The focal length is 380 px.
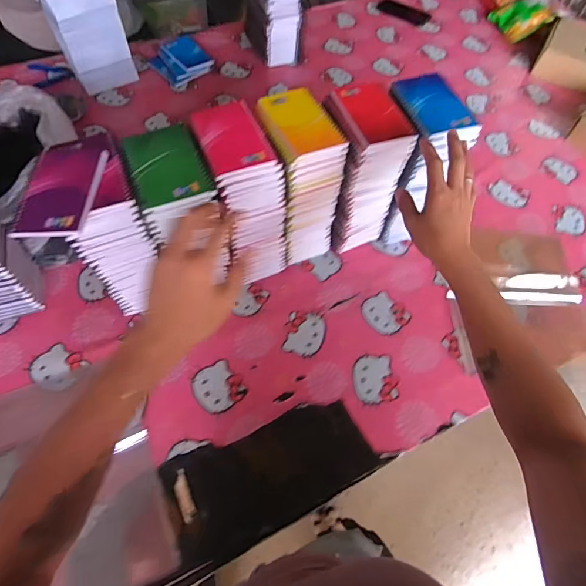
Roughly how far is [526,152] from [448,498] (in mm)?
1150

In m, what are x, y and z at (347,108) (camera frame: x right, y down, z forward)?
(0.080, -0.269, 0.561)

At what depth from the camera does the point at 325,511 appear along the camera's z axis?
131.2 cm

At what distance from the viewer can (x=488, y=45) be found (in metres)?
1.176

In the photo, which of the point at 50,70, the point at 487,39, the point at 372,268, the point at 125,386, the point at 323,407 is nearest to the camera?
the point at 125,386

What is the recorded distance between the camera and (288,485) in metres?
0.571

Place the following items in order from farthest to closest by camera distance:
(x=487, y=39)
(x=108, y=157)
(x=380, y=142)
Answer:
(x=487, y=39)
(x=380, y=142)
(x=108, y=157)

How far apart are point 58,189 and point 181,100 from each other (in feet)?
2.169

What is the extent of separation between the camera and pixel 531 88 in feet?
3.539

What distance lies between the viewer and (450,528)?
4.390ft

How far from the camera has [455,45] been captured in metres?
1.165

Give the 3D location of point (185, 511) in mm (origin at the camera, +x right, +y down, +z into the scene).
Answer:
(-149, 304, 536)

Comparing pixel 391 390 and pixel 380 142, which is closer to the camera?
pixel 380 142

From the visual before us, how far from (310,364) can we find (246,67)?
2.848 feet

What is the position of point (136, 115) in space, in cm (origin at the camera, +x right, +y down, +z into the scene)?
(-39.1, -44.2, 95.9)

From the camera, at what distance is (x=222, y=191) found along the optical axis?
499mm

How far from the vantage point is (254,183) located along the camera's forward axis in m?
0.511

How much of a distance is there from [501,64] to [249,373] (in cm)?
116.8

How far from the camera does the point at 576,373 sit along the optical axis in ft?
5.139

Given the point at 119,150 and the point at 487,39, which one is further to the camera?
the point at 487,39

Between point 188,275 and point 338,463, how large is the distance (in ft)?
1.311

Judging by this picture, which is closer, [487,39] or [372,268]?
[372,268]

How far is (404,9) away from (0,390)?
59.58 inches
